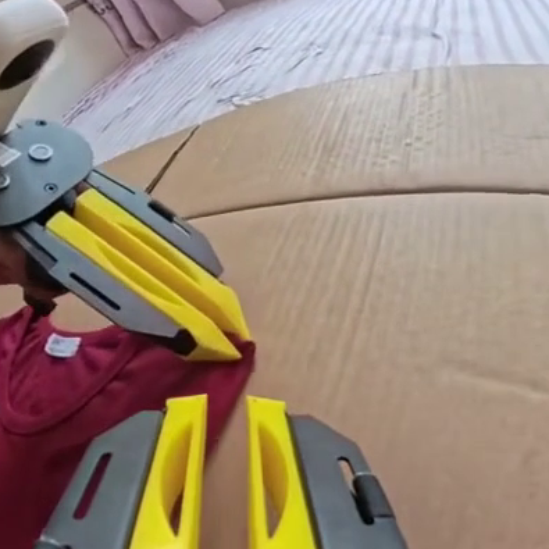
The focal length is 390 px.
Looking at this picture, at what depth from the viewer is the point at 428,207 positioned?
395mm

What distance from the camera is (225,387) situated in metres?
0.31

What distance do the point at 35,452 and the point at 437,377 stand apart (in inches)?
17.06

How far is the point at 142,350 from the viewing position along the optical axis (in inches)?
15.56

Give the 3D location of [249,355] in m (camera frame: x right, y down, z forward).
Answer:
(-0.021, 0.069, 0.333)

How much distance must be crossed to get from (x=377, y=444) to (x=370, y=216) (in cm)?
25.0

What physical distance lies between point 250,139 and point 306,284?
398 mm

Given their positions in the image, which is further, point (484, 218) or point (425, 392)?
point (484, 218)

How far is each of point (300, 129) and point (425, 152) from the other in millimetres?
231

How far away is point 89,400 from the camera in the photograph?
15.08 inches

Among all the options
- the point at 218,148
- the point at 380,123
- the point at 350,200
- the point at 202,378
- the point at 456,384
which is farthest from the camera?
the point at 218,148

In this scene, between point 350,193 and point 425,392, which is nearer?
point 425,392

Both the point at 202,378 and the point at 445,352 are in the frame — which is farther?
the point at 202,378

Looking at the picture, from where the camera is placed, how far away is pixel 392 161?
18.72 inches

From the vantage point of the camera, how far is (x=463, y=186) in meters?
0.40

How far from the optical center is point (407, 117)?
1.778 ft

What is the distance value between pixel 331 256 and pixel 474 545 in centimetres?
28.7

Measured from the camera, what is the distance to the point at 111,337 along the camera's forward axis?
1.463 ft

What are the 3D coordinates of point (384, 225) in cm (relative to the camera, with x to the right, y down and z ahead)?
(11.1, -5.3, 40.1)

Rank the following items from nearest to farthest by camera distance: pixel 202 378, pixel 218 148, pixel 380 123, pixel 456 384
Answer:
pixel 456 384, pixel 202 378, pixel 380 123, pixel 218 148

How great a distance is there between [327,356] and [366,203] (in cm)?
20.0

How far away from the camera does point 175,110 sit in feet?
4.00

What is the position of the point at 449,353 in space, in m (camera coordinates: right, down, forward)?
(0.132, 0.052, 0.275)
